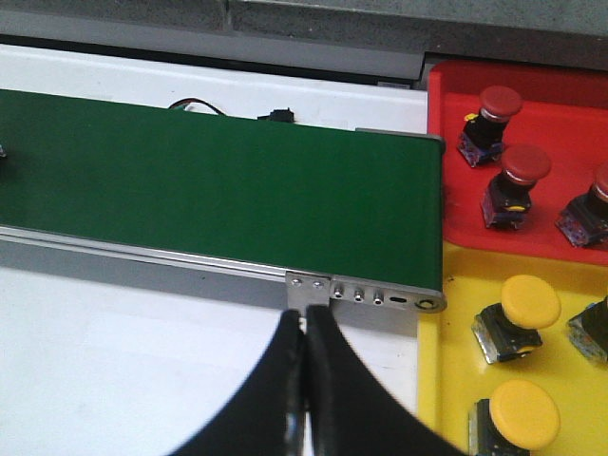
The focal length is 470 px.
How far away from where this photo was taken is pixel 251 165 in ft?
1.280

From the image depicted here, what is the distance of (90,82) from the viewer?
569 millimetres

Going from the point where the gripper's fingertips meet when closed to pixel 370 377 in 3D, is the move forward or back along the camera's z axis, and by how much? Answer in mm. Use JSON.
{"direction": "back", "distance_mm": 36}

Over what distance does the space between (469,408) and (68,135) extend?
39.2 centimetres

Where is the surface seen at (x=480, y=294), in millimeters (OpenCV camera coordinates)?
(149, 64, 391)

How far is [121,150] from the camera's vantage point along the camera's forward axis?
401 mm

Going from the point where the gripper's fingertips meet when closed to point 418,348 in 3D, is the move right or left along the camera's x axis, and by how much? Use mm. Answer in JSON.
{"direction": "right", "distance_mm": 83}

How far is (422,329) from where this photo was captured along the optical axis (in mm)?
349

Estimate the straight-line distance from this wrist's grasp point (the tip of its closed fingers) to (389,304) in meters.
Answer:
0.227

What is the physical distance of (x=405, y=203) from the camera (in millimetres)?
364

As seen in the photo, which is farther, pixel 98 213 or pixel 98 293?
pixel 98 293

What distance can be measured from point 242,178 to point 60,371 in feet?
0.670

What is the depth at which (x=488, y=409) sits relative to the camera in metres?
0.298

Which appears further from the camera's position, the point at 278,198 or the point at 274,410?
the point at 278,198

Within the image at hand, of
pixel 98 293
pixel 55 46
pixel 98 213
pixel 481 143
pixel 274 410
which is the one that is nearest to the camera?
pixel 274 410

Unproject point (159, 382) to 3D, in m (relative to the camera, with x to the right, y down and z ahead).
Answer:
(-0.107, 0.125, 0.356)

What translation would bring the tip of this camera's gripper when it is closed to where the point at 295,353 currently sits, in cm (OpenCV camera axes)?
(-0.4, -0.6, -2.7)

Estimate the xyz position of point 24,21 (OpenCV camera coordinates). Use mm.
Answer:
(-347, -245, 590)

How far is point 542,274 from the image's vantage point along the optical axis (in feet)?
1.262

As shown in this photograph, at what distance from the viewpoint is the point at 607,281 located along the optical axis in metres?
0.379

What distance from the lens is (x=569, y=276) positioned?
0.381m

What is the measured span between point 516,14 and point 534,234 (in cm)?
22.4

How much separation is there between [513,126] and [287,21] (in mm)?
270

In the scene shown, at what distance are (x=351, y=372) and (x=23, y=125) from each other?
438 mm

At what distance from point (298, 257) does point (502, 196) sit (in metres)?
0.191

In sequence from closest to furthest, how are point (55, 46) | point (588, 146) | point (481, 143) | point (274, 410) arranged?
point (274, 410) → point (481, 143) → point (588, 146) → point (55, 46)

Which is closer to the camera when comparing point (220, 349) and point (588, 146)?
point (220, 349)
